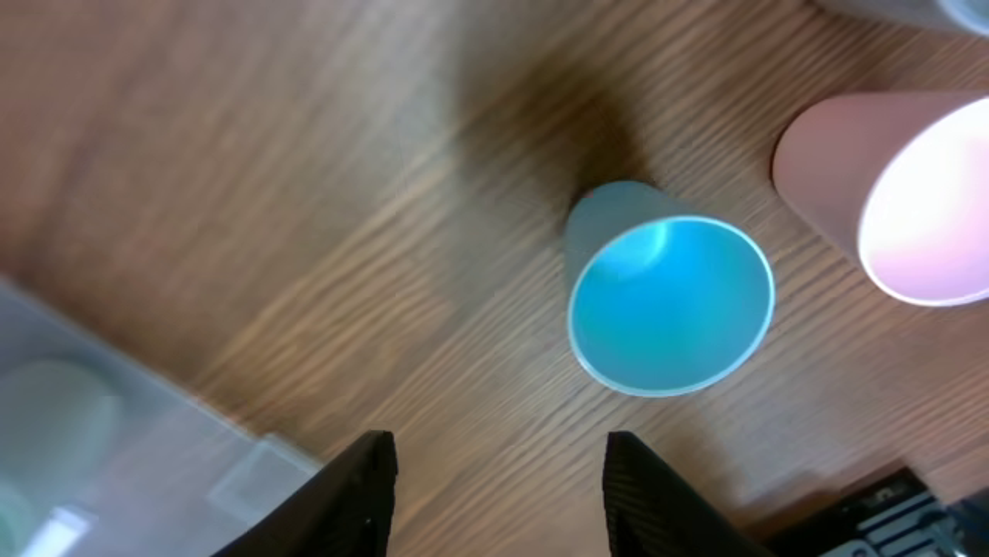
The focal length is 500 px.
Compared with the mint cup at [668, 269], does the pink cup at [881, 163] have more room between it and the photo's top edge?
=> No.
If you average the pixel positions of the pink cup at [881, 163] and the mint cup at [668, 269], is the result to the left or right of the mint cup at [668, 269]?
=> Right.
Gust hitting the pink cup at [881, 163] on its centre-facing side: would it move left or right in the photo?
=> Right.
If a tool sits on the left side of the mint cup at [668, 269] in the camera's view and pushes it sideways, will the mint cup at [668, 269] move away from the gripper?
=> Yes.
